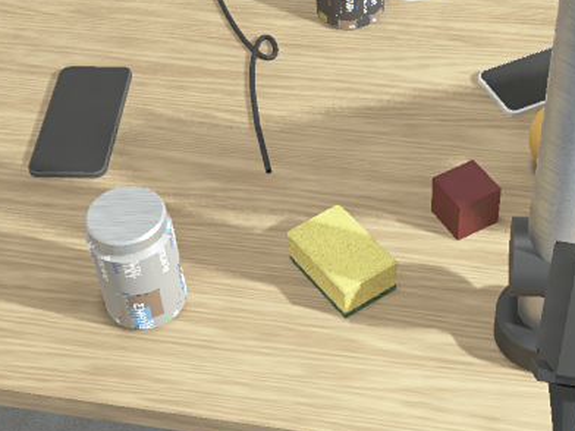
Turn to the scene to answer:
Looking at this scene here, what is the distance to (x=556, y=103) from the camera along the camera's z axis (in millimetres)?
740

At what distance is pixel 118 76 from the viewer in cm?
120.0

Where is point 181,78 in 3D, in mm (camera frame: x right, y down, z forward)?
(-111, -143, 1204)

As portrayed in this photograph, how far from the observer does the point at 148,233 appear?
903 millimetres

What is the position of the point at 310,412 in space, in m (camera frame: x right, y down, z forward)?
(0.018, 0.158, 0.910)

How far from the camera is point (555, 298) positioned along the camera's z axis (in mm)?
532

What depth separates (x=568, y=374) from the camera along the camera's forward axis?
0.51 meters

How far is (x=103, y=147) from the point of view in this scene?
1128 millimetres

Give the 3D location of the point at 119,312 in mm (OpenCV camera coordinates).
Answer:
(-142, 82, 964)

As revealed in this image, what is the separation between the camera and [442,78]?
3.858ft

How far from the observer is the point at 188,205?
1.08 metres

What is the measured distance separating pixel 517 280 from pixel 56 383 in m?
0.39

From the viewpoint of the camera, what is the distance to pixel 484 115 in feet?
3.72
